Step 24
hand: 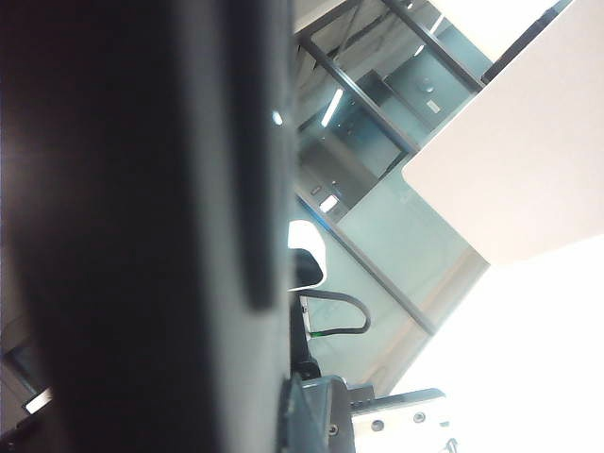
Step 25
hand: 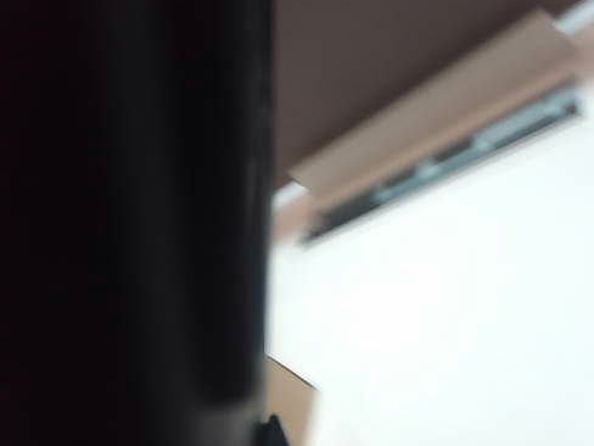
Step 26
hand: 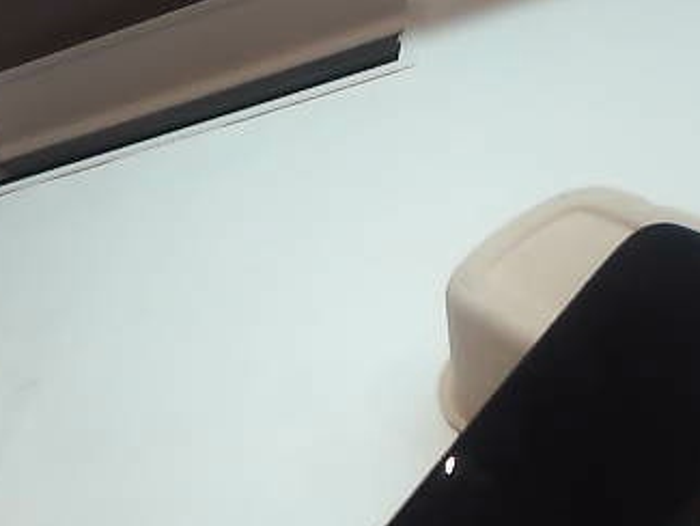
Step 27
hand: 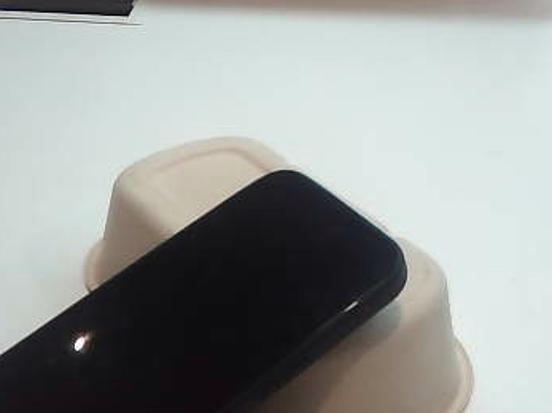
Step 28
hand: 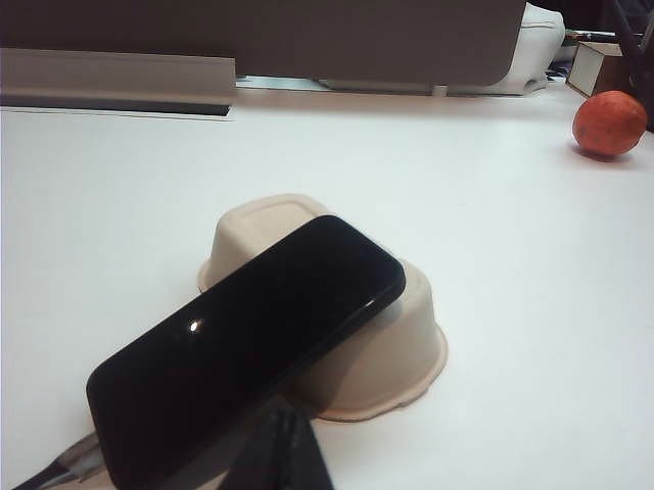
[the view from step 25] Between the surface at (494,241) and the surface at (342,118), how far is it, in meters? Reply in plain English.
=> The distance of the surface at (342,118) from the surface at (494,241) is about 0.30 m.
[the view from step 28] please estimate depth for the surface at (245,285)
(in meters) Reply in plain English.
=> The distance from the camera to the surface at (245,285) is 0.25 m.
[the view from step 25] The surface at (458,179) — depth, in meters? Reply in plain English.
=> The camera is separated from the surface at (458,179) by 0.56 m.
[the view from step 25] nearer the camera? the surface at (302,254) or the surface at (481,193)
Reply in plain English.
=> Of the surface at (302,254) and the surface at (481,193), the lower depth value goes to the surface at (481,193).
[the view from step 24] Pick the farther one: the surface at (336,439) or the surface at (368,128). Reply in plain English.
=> For the surface at (336,439) versus the surface at (368,128), the deeper object is the surface at (368,128).
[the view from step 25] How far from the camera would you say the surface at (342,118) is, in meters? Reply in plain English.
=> In camera coordinates, the surface at (342,118) has a depth of 0.70 m.
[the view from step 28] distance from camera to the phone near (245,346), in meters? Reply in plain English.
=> The picture puts the phone near (245,346) at a depth of 0.22 m.
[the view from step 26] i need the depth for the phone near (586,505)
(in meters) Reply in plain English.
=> Along the camera's viewing axis, the phone near (586,505) is 0.24 m out.
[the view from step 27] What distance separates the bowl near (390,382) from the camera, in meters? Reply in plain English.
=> The camera depth at the bowl near (390,382) is 0.25 m.
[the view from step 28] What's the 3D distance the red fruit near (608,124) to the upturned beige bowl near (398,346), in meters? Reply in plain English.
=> The distance separating the red fruit near (608,124) and the upturned beige bowl near (398,346) is roughly 0.44 m.
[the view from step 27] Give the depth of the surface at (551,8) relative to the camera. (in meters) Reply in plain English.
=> The surface at (551,8) is at a depth of 0.69 m.
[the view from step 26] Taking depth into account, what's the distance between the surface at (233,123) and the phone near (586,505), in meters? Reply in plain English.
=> The straight-line distance between the surface at (233,123) and the phone near (586,505) is 0.50 m.
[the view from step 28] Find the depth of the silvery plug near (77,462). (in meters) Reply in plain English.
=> In camera coordinates, the silvery plug near (77,462) has a depth of 0.21 m.
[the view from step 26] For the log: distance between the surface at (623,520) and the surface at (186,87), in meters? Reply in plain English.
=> Straight-line distance, the surface at (623,520) to the surface at (186,87): 0.63 m.
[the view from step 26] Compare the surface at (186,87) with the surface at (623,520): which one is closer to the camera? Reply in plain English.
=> Between the surface at (186,87) and the surface at (623,520), the one closer to the camera is the surface at (623,520).
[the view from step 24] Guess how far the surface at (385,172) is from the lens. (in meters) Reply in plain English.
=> The range from the camera to the surface at (385,172) is 3.83 m.
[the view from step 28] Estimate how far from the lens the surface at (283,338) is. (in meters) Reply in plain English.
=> From the lens, the surface at (283,338) is about 0.22 m away.
